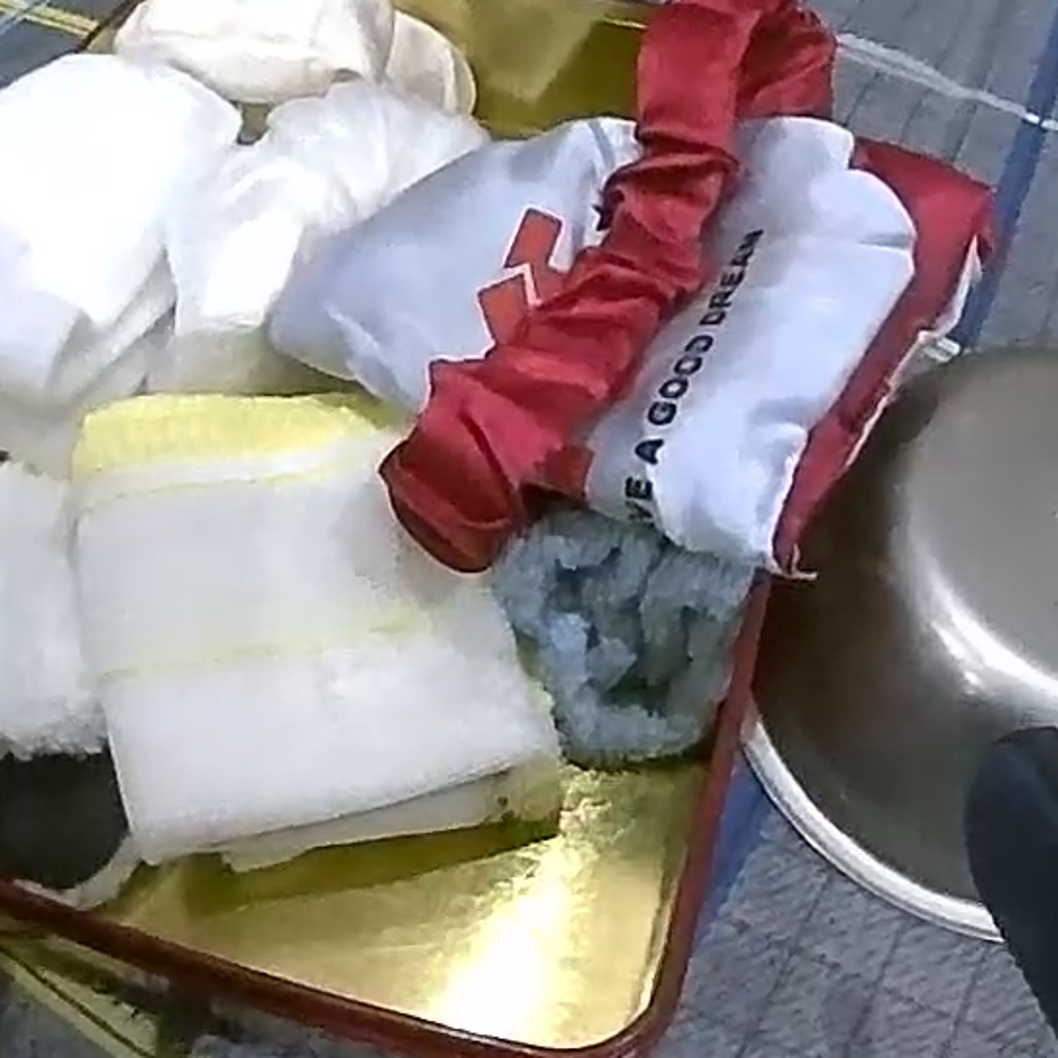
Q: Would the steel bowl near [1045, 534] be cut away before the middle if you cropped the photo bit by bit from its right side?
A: yes
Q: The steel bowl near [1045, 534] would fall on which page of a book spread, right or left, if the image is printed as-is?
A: right
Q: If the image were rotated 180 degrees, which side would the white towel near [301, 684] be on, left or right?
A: right
